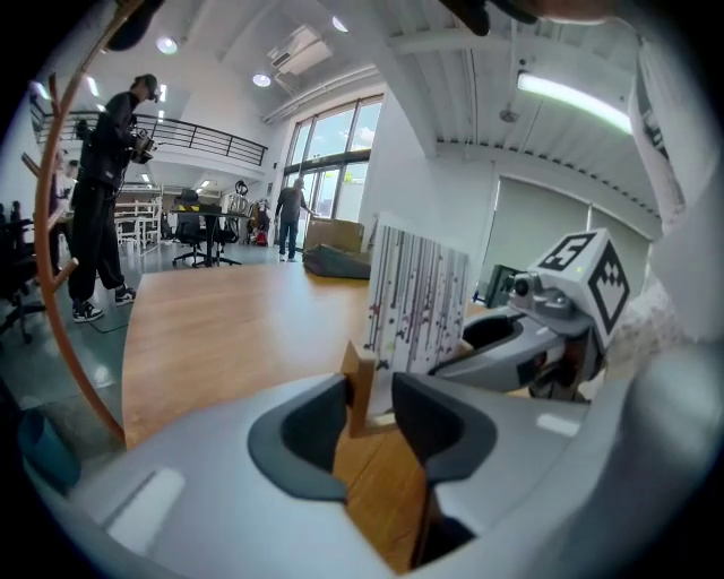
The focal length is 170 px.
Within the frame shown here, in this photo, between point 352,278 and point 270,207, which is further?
point 270,207

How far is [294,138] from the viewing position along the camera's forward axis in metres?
4.05

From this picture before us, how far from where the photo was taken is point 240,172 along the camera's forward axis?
408.8 cm

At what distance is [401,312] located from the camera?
0.10m

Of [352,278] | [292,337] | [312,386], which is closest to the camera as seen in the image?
[312,386]

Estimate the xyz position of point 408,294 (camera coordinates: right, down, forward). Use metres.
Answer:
(0.027, 0.003, 0.101)

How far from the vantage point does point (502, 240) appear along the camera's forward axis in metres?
2.28

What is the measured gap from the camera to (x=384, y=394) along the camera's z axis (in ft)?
0.33

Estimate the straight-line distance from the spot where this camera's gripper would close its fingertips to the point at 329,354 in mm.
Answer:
166

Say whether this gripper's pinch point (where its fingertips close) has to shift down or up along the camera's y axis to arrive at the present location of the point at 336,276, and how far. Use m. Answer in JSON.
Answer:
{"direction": "up", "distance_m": 0.113}

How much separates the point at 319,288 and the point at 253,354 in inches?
13.94

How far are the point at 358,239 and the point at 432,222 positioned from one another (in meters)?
1.28

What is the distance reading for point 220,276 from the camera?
46.5 cm

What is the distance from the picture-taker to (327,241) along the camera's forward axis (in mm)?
2609

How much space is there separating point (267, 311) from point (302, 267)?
1.696 feet

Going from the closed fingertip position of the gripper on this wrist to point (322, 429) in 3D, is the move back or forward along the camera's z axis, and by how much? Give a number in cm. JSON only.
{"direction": "back", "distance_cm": 4.3}

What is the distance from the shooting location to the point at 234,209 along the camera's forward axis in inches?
49.88

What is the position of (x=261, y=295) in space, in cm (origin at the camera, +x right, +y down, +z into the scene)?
(-26.7, 1.4, 40.6)

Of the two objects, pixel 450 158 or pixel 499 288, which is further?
pixel 450 158

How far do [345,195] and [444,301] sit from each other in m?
4.19

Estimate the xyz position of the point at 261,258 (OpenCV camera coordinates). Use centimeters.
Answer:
(-213.7, -66.3, 321.9)

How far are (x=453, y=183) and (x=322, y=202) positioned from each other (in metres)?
3.02

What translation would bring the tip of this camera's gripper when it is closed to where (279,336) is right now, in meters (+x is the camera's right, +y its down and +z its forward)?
(-0.152, 0.025, 0.158)

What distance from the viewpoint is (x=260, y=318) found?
0.31 m

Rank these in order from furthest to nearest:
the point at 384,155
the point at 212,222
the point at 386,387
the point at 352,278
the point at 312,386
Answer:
the point at 384,155 > the point at 212,222 > the point at 352,278 > the point at 386,387 > the point at 312,386

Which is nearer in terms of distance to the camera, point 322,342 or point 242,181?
point 322,342

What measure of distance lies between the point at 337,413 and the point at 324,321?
0.28 m
